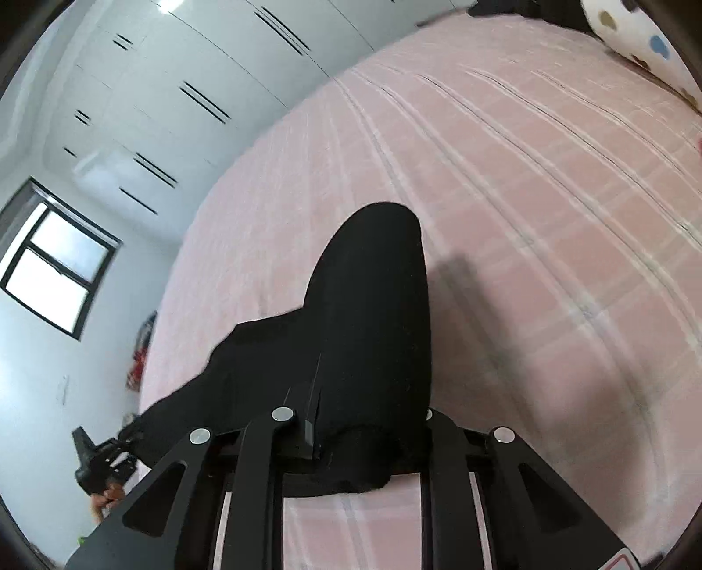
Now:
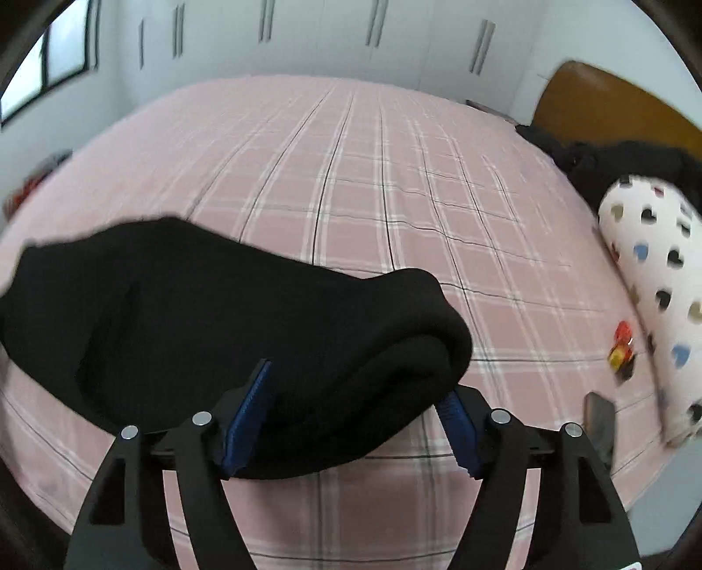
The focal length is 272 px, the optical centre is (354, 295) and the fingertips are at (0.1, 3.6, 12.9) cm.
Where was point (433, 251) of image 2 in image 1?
[478, 222]
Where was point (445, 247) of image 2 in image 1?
[489, 206]
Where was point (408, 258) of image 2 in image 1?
[456, 251]
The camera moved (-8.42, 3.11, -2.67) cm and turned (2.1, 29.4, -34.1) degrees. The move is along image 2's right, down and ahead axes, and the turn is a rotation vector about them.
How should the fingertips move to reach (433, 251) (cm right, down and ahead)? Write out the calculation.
Same point in image 1: (478, 222)
Lens distortion: too large to triangulate
Depth: about 32.8 cm
Right of the camera: about 9.9 cm
Down from the camera: about -5.6 cm
Offset = (right, down, depth) - fingertips = (9.9, -5.6, 32.8) - (0.1, 3.6, 12.9) = (9.8, -9.2, 19.9) cm
Between the fingers? no
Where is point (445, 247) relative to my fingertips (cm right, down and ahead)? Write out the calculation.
Same point in image 1: (489, 206)
Lens distortion: too large to triangulate
Depth: about 33.7 cm
Right of the camera: about 12.0 cm
Down from the camera: about -6.2 cm
Offset = (right, down, depth) - fingertips = (12.0, -6.2, 33.7) - (0.1, 3.6, 12.9) = (11.9, -9.8, 20.8) cm
Between the fingers? no
